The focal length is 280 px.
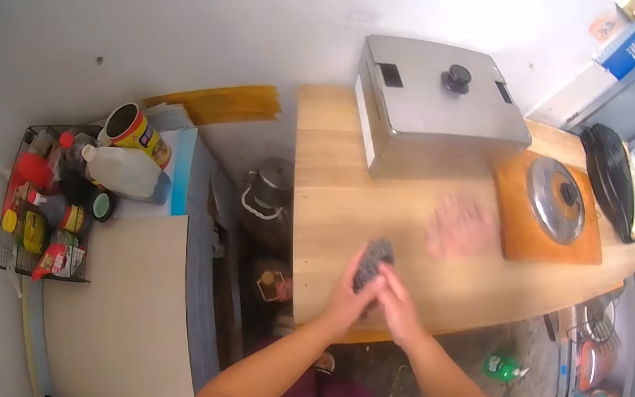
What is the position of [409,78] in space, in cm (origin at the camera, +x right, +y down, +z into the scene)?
(16.0, -22.1, 45.9)

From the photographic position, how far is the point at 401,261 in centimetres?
51.7

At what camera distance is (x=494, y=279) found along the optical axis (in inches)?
19.10

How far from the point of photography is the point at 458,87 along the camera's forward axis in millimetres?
452

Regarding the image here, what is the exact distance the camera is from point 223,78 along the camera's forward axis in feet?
2.16

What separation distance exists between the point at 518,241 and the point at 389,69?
465mm

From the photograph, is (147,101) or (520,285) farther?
(147,101)

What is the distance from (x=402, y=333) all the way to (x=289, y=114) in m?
0.67

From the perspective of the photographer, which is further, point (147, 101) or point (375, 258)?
point (147, 101)

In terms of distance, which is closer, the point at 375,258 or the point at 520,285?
the point at 375,258

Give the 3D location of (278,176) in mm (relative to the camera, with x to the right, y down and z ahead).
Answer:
(-116, -67, 843)

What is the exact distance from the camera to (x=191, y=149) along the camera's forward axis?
0.69m

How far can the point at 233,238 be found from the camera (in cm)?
107.7

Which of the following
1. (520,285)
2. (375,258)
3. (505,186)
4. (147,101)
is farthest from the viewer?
(147,101)

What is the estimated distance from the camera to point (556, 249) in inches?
19.65

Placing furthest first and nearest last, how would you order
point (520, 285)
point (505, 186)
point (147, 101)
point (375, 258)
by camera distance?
1. point (147, 101)
2. point (505, 186)
3. point (520, 285)
4. point (375, 258)

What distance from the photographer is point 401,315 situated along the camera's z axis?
0.34 metres

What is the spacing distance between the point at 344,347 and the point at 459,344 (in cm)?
56.9

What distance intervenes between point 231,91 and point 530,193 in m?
0.83

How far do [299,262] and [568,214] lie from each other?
0.74 metres

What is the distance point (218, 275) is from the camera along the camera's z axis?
947mm

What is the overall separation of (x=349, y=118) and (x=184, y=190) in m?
0.43

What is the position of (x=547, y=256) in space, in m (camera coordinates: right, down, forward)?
(0.541, 0.124, 0.491)
